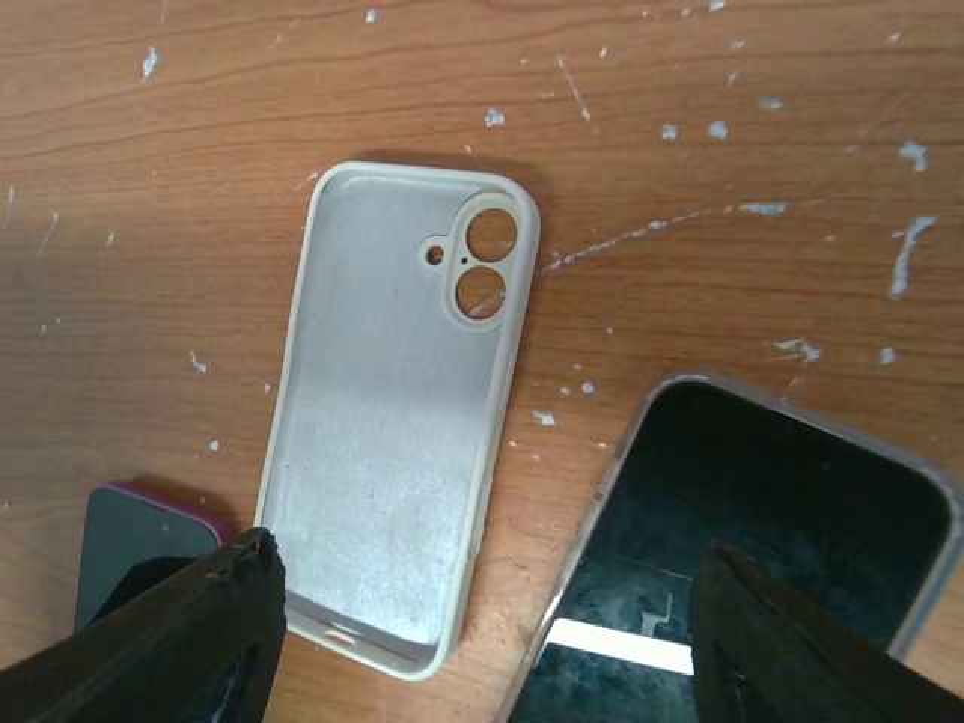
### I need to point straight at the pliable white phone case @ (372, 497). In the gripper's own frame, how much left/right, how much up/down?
Left 3.8 centimetres; down 5.7 centimetres.

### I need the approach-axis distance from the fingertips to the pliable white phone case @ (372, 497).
8.0 centimetres.

